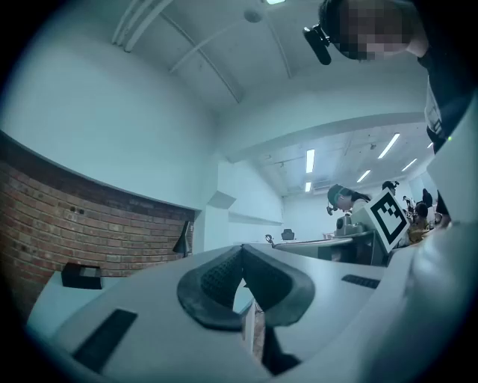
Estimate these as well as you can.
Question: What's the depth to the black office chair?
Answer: 385.2 centimetres, roughly.

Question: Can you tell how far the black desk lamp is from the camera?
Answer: The black desk lamp sits about 77.0 centimetres away.

